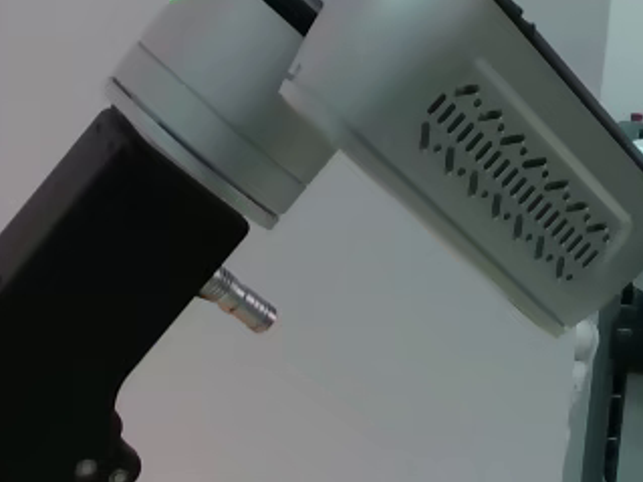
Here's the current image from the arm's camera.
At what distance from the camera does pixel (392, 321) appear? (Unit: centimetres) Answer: about 76.0 cm
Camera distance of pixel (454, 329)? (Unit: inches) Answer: about 29.7 in
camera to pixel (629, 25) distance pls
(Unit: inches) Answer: about 107.9 in
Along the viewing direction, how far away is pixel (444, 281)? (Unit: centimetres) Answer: about 75.4 cm
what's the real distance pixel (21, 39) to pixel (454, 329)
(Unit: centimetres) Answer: about 32.8 cm
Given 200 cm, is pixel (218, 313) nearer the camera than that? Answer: yes
